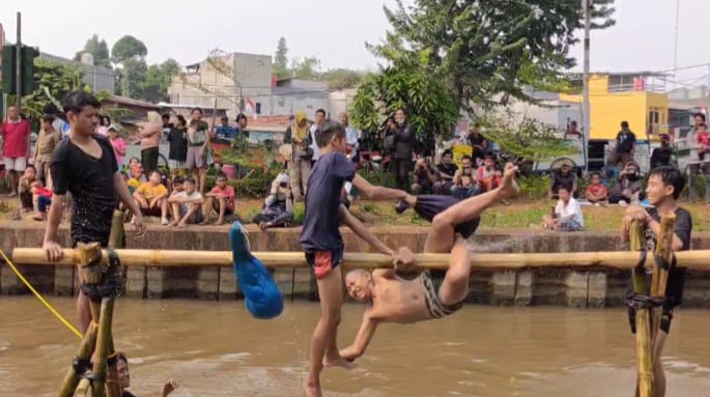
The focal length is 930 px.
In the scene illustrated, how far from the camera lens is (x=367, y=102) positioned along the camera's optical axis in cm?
1803

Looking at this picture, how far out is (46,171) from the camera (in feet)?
51.1

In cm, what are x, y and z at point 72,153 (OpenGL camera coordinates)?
(-197, 31, -651)

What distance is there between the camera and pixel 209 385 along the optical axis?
857cm

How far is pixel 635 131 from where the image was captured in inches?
1886

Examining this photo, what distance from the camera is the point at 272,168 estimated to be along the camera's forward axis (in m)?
17.8

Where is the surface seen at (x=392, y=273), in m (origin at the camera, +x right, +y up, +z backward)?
(0.27, -0.54, -6.77)

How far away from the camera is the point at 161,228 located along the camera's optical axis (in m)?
13.6

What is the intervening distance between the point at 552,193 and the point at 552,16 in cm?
1586

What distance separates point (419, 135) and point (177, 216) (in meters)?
5.64

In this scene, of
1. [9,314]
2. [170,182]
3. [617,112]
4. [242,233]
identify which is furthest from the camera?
[617,112]

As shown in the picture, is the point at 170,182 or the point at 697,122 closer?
the point at 170,182

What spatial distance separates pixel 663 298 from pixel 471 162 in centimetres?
1115

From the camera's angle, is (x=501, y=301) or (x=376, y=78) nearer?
(x=501, y=301)

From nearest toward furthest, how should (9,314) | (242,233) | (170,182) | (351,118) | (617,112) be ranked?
(242,233) < (9,314) < (170,182) < (351,118) < (617,112)

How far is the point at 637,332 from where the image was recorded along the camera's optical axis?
6152 mm

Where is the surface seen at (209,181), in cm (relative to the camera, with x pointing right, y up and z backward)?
(-268, 31, -1723)

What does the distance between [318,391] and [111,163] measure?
225cm

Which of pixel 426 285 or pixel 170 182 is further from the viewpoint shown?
pixel 170 182

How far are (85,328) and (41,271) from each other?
7.51m

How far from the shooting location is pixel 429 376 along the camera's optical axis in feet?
29.7

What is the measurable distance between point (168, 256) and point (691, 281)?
9223 mm

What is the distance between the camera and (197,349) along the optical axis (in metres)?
10.2
